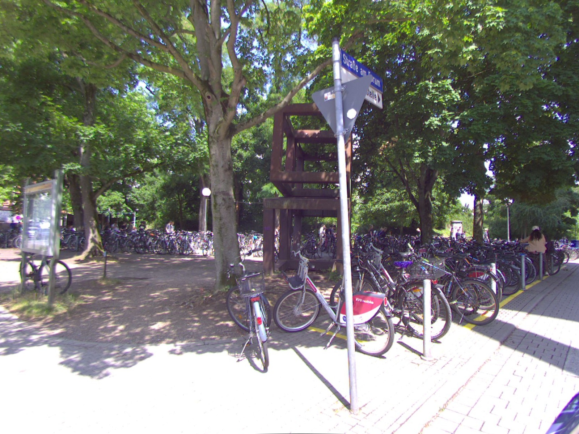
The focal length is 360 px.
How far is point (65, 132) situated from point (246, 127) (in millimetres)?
7799

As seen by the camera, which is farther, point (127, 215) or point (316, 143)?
point (127, 215)

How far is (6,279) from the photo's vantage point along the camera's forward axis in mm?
10016

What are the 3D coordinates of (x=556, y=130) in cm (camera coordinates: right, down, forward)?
(702, -221, 919)

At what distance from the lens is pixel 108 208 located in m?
40.1

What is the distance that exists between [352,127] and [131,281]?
8.34 m

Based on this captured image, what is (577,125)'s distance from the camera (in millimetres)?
9101

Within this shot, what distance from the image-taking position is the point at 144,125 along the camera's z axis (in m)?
11.8

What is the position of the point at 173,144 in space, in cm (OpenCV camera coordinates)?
(-414, -250, 1292)

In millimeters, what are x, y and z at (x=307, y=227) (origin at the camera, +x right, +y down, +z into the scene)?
(1906, 1033, 38141)

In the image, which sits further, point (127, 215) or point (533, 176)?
point (127, 215)

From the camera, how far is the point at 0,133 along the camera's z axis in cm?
1219

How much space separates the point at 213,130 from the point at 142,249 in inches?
569

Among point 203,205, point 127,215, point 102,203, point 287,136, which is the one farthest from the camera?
point 127,215

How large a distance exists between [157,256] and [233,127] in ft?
41.2

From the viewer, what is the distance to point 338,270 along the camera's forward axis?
9.07 meters

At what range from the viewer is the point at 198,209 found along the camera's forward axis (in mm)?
34227

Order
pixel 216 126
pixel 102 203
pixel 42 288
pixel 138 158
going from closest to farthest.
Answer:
pixel 216 126
pixel 42 288
pixel 138 158
pixel 102 203

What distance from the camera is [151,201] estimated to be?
33.4 metres

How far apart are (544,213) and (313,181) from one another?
120 ft

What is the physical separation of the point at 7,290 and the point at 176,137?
6852 mm

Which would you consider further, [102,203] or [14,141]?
[102,203]

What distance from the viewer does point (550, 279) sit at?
34.8ft
